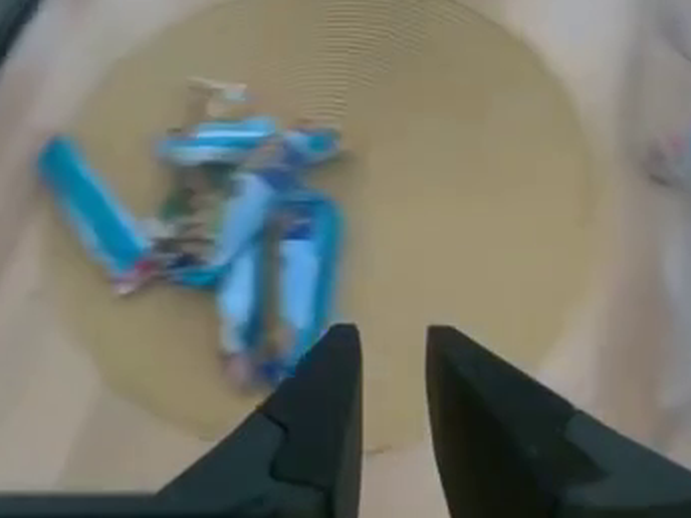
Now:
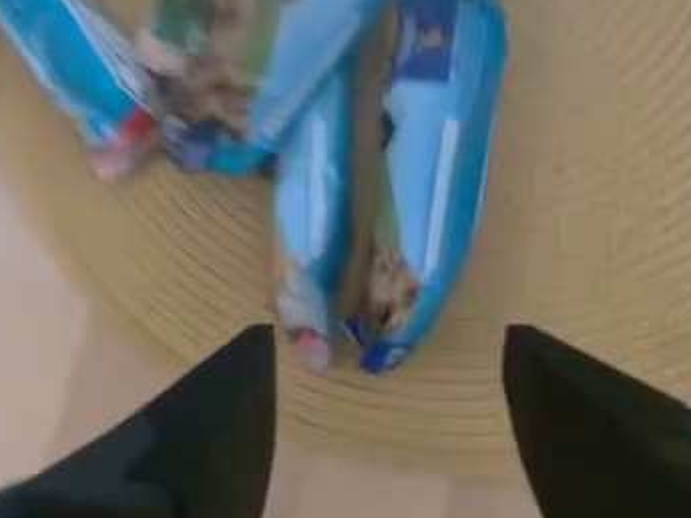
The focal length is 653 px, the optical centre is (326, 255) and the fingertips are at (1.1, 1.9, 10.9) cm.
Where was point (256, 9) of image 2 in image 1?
[215, 204]
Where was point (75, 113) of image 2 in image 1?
[105, 261]
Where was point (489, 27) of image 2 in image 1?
[333, 216]
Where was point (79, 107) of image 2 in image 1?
[109, 258]
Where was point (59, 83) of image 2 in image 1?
[101, 246]
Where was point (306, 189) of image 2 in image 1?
[238, 291]
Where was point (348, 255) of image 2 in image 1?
[260, 327]
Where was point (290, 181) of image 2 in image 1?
[229, 287]
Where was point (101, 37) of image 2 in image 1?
[129, 221]
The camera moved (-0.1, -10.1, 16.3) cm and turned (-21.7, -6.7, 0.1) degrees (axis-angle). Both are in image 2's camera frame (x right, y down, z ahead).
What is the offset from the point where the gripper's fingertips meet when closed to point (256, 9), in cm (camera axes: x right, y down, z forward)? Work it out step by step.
Match in image 1: (215, 204)
Lens distortion: small
With the camera's turn undone = (215, 204) rotated by (21.7, 6.7, -0.1) degrees = (285, -63)
Disparity in y = -63 - 9 = -72 px
Pixels from centre = -63 - 255 = -318 px
Depth = (focal length · move down - pixels from centre · move ahead) / disparity = (653 · (-10.1) - (-318) · 16.3) / (-72) = (-6595.3 - (-5183.4)) / (-72) = -1411.9 / (-72) = 19.6 cm
Right of the camera = (x - centre x) · depth / focal length = (256 - 326) · 19.6 / 653 = -2.1 cm
Down from the camera = (y - centre y) · depth / focal length = (9 - 255) · 19.6 / 653 = -7.4 cm
From the fingertips = (right, down, depth) - fingertips = (-2.1, -7.4, 19.6) - (1.1, 1.9, 10.9) = (-3.2, -9.3, 8.7) cm
Would closing now pinch that exact spot? no
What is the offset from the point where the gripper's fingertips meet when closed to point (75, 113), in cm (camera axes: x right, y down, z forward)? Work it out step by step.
Match in image 1: (105, 261)
Lens distortion: small
With the camera's turn undone = (105, 261) rotated by (21.7, 6.7, -0.1) degrees = (175, 6)
Disparity in y = 6 - 113 = -107 px
Pixels from centre = 6 - 255 = -249 px
Depth = (focal length · move down - pixels from centre · move ahead) / disparity = (653 · (-10.1) - (-249) · 16.3) / (-107) = (-6595.3 - (-4058.7)) / (-107) = -2536.6 / (-107) = 23.7 cm
Right of the camera = (x - centre x) · depth / focal length = (75 - 326) · 23.7 / 653 = -9.1 cm
Down from the camera = (y - centre y) · depth / focal length = (113 - 255) · 23.7 / 653 = -5.2 cm
From the fingertips = (right, down, depth) - fingertips = (-9.1, -5.2, 23.7) - (1.1, 1.9, 10.9) = (-10.2, -7.1, 12.8) cm
Would closing now pinch that exact spot? no
